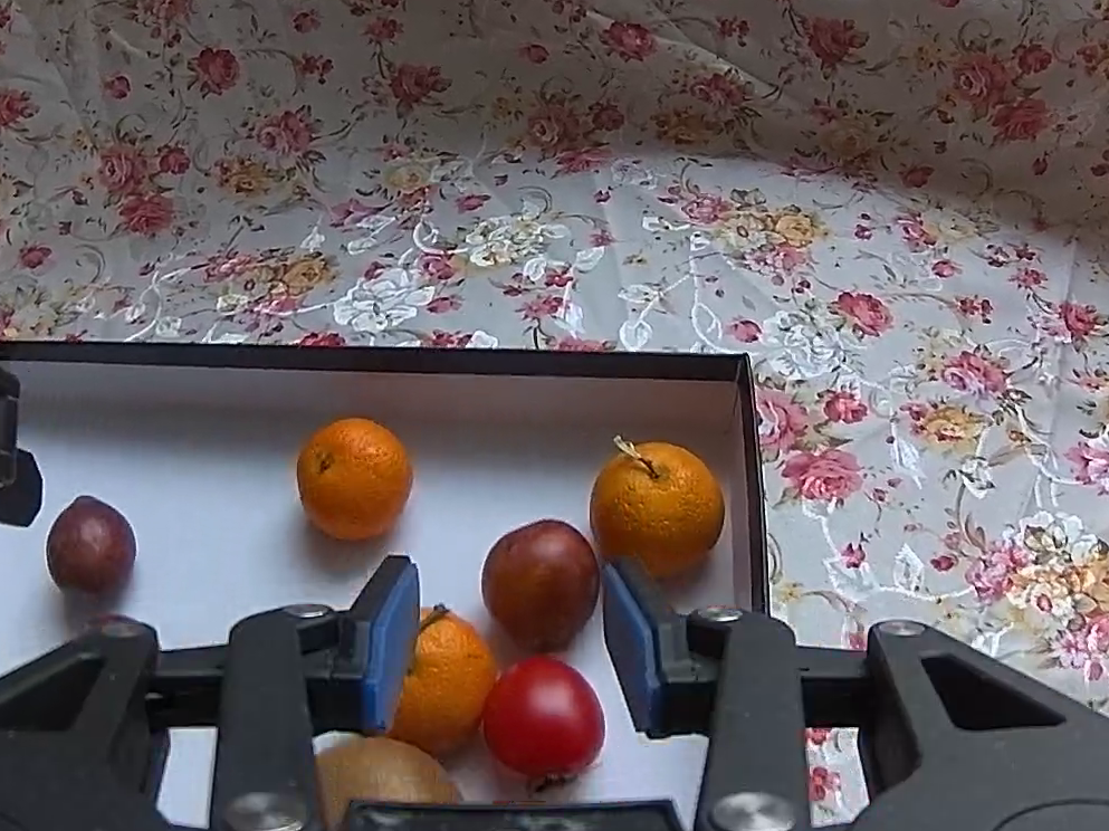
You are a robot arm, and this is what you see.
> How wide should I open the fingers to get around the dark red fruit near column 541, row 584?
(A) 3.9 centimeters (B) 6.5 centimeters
(A)
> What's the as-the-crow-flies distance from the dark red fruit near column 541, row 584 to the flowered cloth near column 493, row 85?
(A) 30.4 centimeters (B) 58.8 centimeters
(A)
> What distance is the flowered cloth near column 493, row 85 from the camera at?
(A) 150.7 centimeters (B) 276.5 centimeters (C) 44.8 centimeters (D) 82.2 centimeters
(C)
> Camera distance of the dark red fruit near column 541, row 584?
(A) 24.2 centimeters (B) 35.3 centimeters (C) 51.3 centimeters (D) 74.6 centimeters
(A)
